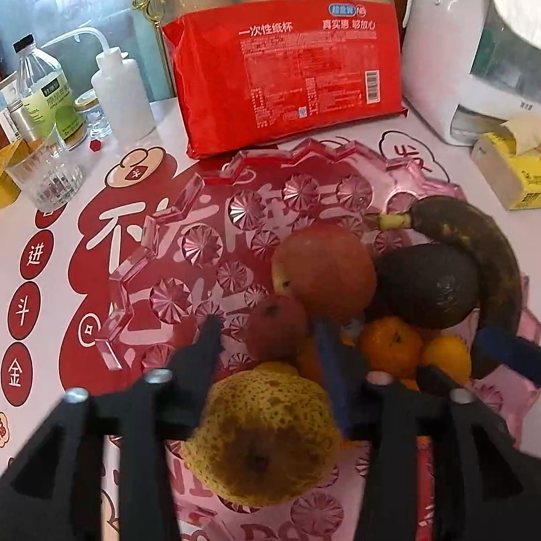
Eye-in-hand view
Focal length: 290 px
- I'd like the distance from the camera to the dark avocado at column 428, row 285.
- 5.9 in
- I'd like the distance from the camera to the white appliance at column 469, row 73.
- 8.2 in
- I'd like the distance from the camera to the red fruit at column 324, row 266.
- 6.4 in
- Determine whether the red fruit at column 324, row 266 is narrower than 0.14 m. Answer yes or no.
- yes
